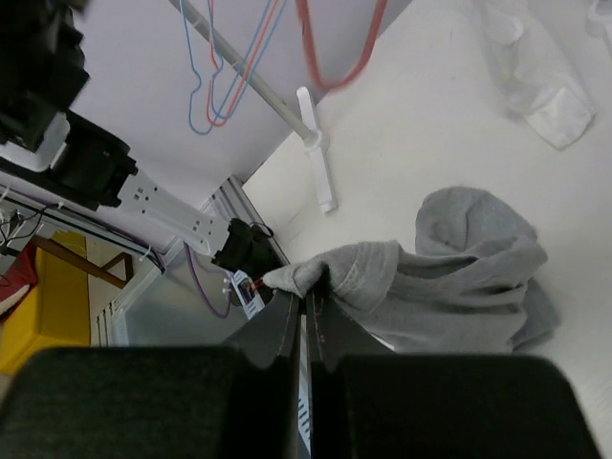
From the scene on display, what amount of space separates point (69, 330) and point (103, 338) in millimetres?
2038

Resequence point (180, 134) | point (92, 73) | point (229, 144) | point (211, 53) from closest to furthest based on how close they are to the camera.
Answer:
point (92, 73), point (211, 53), point (180, 134), point (229, 144)

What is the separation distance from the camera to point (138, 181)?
48.0cm

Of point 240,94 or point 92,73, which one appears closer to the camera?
point 92,73

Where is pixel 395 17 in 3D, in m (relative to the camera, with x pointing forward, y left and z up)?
(0.844, -0.202, 0.495)

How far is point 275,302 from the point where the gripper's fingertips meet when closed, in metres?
0.043

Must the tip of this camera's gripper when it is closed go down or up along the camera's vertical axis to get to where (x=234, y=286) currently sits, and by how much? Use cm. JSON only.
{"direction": "down", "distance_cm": 9.1}

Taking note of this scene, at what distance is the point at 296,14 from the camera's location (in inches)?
31.39

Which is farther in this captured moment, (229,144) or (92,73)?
(229,144)

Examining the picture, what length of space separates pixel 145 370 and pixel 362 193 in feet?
2.173

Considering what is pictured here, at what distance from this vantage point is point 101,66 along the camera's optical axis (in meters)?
0.689

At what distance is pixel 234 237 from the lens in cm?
63.7

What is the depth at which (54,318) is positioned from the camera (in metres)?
2.635

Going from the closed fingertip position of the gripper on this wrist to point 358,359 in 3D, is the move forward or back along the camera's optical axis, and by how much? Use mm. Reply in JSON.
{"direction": "back", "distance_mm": 116}

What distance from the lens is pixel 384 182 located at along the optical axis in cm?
66.1

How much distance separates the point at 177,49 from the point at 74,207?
40.3cm

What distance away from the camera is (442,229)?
21.68 inches

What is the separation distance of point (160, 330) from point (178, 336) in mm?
78

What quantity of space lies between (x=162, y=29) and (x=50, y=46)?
64.2 cm

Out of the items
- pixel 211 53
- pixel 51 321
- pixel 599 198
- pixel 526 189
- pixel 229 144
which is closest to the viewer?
pixel 599 198

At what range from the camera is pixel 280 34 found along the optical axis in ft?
2.650

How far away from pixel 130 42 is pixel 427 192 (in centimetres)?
60.3

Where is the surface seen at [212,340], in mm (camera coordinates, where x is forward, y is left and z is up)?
(751, 190, -215)

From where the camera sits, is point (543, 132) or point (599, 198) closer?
point (599, 198)

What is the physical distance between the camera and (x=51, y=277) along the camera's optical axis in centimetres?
288.8

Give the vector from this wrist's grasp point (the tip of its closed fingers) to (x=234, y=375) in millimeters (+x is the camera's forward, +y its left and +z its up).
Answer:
(-115, 5, 4)

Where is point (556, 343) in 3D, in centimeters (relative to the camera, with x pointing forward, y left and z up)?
(42.0, -28.3, -12.4)
